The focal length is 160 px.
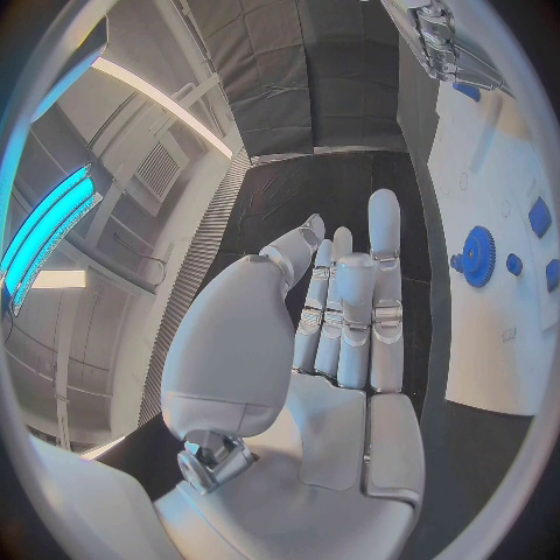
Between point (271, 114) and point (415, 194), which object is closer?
point (415, 194)

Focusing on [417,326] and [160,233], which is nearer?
[417,326]

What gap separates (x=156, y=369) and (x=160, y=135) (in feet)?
6.40

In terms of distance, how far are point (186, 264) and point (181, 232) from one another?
389 mm

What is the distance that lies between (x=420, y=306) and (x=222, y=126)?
3.17 m

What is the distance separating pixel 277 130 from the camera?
1.05m

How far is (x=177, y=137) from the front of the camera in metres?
1.54

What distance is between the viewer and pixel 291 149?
3.737 ft

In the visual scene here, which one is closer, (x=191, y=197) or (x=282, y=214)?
(x=282, y=214)

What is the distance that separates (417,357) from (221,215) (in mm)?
1534

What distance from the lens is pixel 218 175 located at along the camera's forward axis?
1.55 metres

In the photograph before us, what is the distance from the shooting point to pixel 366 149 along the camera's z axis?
95.6 cm

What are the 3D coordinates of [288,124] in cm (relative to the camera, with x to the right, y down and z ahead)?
(4.3, -95.9, 98.7)

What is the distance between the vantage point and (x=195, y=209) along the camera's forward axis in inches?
57.53

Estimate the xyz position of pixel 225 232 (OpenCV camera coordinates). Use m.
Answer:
(-0.438, -0.294, 1.141)

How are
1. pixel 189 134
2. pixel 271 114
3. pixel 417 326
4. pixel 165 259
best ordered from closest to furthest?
pixel 417 326 → pixel 271 114 → pixel 165 259 → pixel 189 134

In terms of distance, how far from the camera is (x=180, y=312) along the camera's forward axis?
1078 mm

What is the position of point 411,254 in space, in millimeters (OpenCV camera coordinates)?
(658, -106, 651)

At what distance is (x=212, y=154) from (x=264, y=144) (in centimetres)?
113.9

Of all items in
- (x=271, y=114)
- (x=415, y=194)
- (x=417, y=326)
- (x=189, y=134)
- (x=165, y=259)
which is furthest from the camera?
(x=189, y=134)

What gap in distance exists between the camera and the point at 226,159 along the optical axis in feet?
5.38

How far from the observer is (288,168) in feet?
3.67

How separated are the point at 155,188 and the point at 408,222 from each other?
231.1 cm
